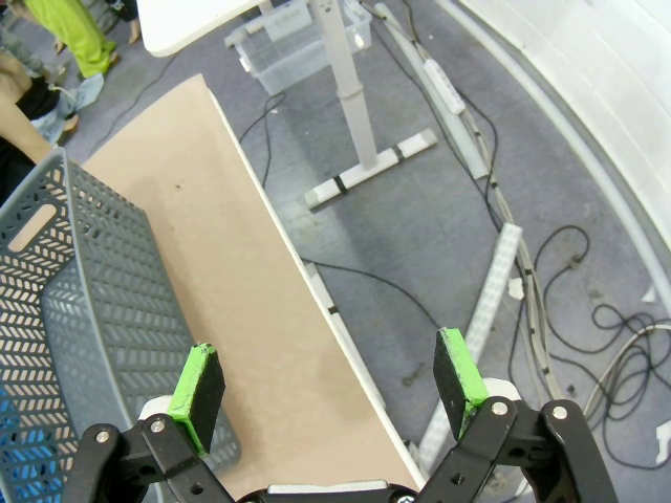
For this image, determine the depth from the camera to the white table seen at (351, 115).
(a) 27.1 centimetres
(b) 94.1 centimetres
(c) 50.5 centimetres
b
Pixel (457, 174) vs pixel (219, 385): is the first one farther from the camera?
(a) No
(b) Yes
b
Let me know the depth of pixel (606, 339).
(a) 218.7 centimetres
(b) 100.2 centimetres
b
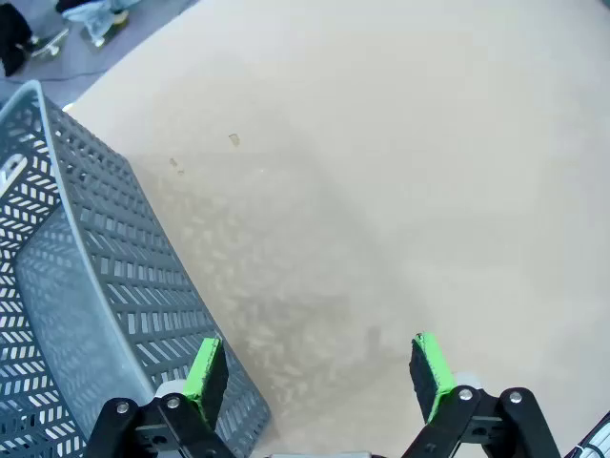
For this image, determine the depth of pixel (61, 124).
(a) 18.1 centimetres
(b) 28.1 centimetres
a
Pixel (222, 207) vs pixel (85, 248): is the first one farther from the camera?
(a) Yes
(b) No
a
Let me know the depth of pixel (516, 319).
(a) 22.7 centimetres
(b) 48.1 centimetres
a
